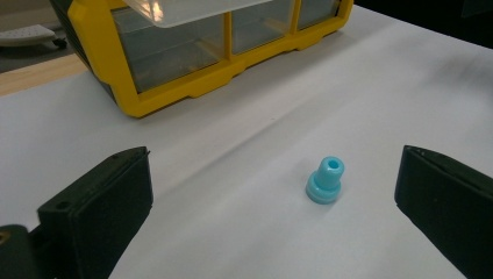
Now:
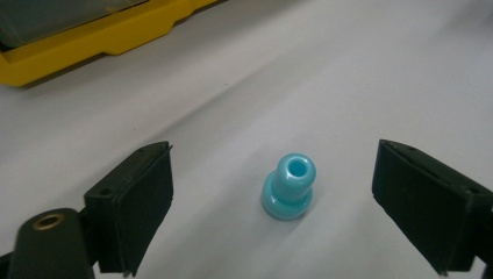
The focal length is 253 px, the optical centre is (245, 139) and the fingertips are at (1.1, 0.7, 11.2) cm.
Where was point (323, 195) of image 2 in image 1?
[348, 190]
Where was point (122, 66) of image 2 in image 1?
[199, 105]
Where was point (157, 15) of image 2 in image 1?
[224, 72]
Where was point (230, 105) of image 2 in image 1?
[277, 132]
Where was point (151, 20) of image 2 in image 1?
[220, 75]
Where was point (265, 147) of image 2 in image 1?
[305, 159]
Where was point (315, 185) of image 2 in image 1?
[342, 181]
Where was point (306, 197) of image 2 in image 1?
[337, 187]
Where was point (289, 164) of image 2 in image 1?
[328, 162]
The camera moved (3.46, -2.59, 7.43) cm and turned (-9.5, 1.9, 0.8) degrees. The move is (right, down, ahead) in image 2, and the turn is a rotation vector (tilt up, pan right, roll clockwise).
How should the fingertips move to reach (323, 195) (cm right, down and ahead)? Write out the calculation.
Match in image 1: (348, 190)
Lens distortion: small
Without the rotation = (348, 190) rotated by (9.5, -1.9, -0.8) degrees = (337, 146)
Parallax in y = 146 - 195 = -49 px
Pixels from centre = 146 - 139 = 7 px
Depth = (focal length * move down - pixels from centre * move ahead) / parallax = (253 * (-2.59) - 7 * 7.43) / (-49) = (-655.27 - 52.01) / (-49) = -707.28 / (-49) = 14.4 cm
Right of the camera = (x - centre x) * depth / focal length = (323 - 245) * 14.4 / 253 = 4.4 cm
Down from the camera = (y - centre y) * depth / focal length = (195 - 139) * 14.4 / 253 = 3.2 cm
Offset = (right, down, depth) - fingertips = (4.4, 3.2, 14.4) - (1.1, 0.7, 11.2) = (3.3, 2.5, 3.2) cm
Between the fingers? no
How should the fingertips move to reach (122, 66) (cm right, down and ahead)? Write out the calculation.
Match in image 1: (199, 105)
Lens distortion: small
Without the rotation = (199, 105) rotated by (9.5, -1.9, -0.8) degrees = (188, 61)
Parallax in x = 188 - 122 = 66 px
Pixels from centre = 188 - 245 = -57 px
Depth = (focal length * move right - pixels from centre * move ahead) / parallax = (253 * 3.46 - (-57) * 7.43) / 66 = (875.38 - (-423.51)) / 66 = 1298.89 / 66 = 19.7 cm
Right of the camera = (x - centre x) * depth / focal length = (122 - 245) * 19.7 / 253 = -9.6 cm
Down from the camera = (y - centre y) * depth / focal length = (66 - 139) * 19.7 / 253 = -5.7 cm
Offset = (right, down, depth) - fingertips = (-9.6, -5.7, 19.7) - (1.1, 0.7, 11.2) = (-10.7, -6.4, 8.5) cm
Between the fingers? no
